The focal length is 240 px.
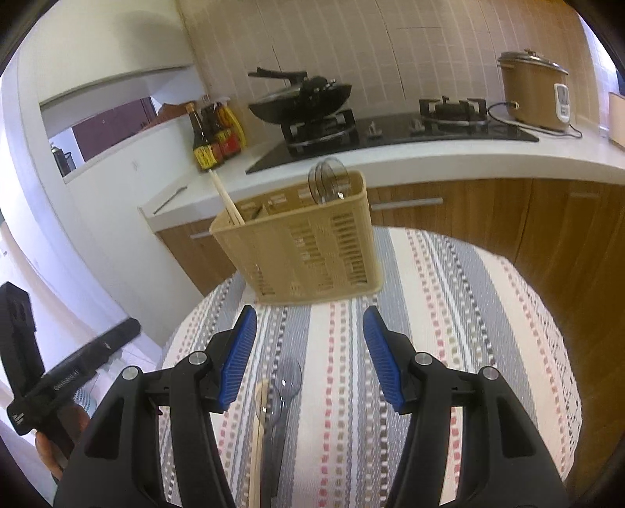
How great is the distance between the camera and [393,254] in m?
0.345

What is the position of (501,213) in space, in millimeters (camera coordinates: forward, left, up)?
(389, -405, 88)

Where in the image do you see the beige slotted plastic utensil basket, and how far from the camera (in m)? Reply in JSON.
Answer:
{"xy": [308, 250], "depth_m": 0.267}

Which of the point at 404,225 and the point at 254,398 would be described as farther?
the point at 404,225

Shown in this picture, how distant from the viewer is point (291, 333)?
11.86 inches

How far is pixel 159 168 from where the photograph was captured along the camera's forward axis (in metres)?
0.640

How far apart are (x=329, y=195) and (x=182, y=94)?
1.076m

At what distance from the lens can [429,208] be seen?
1.382ft

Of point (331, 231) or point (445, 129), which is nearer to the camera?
point (331, 231)

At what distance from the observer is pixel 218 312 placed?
0.372m

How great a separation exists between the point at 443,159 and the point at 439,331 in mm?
285

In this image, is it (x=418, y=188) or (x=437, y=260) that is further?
(x=418, y=188)

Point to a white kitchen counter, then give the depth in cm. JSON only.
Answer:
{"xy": [430, 156], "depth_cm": 34.7}

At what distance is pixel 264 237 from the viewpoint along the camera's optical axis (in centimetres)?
26.0

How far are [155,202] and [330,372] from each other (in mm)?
690

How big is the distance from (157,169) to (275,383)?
73.6 cm

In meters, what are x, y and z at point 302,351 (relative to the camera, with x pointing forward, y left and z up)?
(0.275, 0.010, -0.117)

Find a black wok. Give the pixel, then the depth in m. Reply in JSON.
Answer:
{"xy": [300, 104], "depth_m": 0.503}

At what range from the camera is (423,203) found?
414 millimetres

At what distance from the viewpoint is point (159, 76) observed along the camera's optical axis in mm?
654
